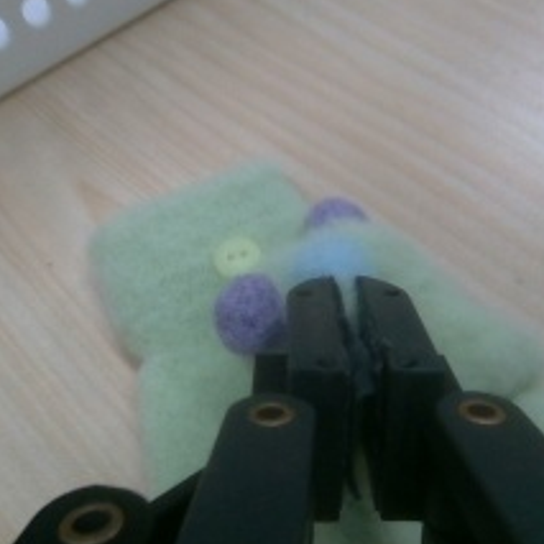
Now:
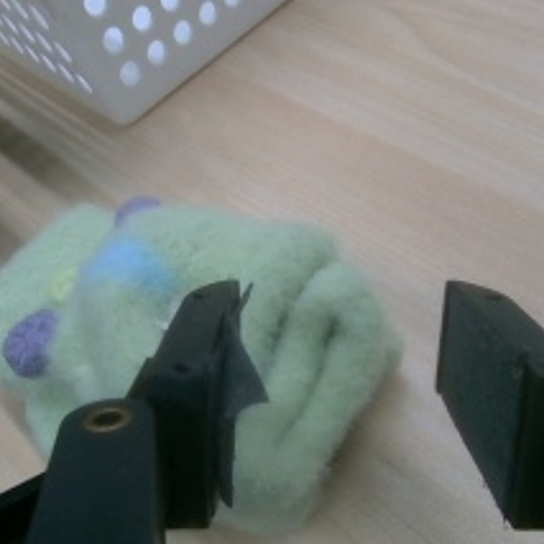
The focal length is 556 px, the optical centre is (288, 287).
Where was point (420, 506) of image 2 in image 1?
out of view
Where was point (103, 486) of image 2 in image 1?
on the gripper
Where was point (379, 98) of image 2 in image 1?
[1, 382]
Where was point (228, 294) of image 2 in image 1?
on the gripper
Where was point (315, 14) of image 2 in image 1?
out of view
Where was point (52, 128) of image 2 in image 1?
out of view
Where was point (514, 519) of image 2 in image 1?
on the gripper
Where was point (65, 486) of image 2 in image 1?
on the gripper
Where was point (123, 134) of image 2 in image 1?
out of view
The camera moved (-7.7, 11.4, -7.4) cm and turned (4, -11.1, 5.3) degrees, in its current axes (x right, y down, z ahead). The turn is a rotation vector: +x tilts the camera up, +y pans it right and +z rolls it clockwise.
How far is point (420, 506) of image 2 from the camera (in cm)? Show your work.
In image 1: out of view, so can't triangulate
Estimated depth ≈ 13.8 cm
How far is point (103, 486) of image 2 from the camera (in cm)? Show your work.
In image 1: it moves with the camera, so can't triangulate
Estimated depth ≈ 5.7 cm
